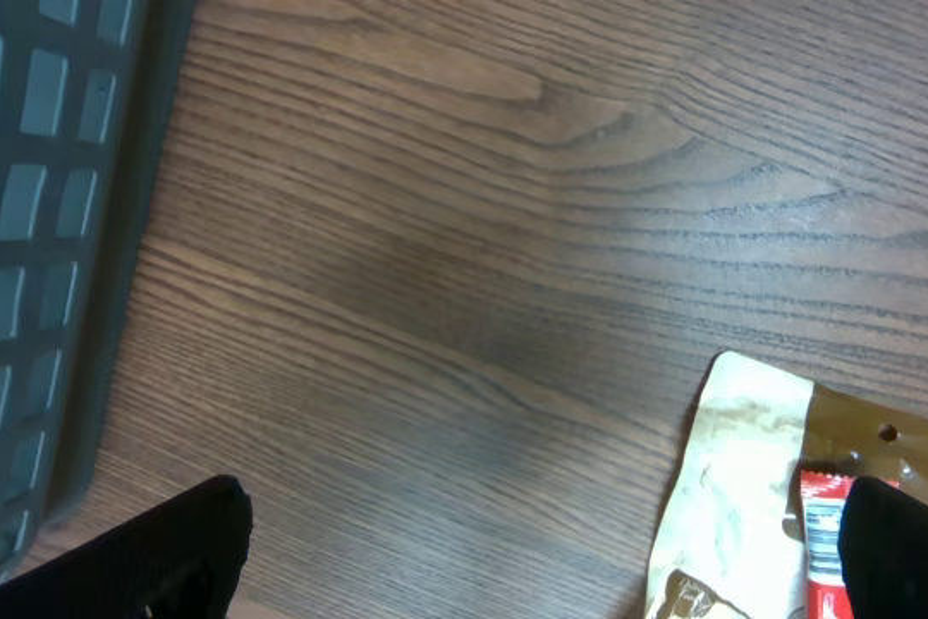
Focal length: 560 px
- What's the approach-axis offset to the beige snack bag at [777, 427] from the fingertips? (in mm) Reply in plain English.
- Depth-wise, along the approach, the beige snack bag at [777, 427] lies in front of the fingers by 124 millimeters.
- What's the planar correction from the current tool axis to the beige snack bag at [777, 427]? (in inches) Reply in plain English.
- Aligning the claw with the beige snack bag at [777, 427] in the end effector's frame takes 4.1 inches to the right and 3.1 inches down.
